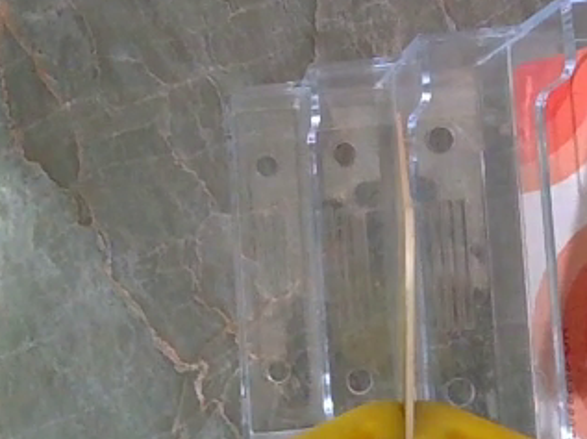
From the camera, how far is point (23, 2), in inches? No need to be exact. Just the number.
9
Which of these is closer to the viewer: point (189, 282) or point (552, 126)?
point (552, 126)
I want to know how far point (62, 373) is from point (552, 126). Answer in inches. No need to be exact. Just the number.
6
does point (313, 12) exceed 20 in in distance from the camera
nope
